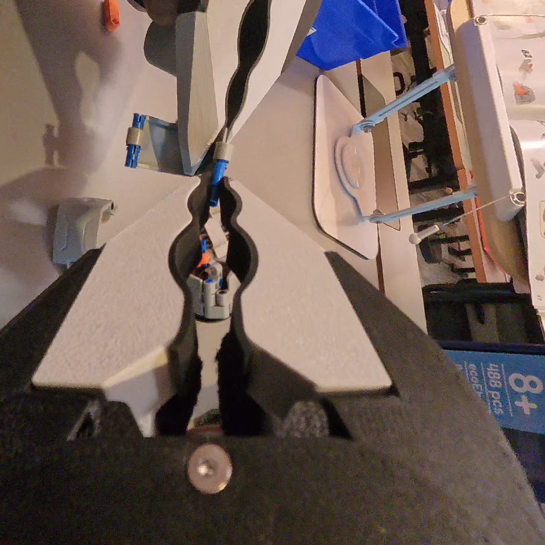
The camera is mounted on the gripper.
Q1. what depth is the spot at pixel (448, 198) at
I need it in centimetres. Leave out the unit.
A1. 42.1

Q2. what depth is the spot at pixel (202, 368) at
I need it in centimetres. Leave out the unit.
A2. 27.6

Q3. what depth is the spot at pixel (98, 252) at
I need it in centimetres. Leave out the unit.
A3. 8.7

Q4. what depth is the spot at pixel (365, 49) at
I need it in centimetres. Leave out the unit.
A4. 43.8

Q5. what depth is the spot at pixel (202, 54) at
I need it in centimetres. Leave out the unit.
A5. 12.9

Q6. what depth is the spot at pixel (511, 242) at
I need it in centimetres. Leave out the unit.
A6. 37.3

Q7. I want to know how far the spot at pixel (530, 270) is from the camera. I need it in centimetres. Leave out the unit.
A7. 35.5

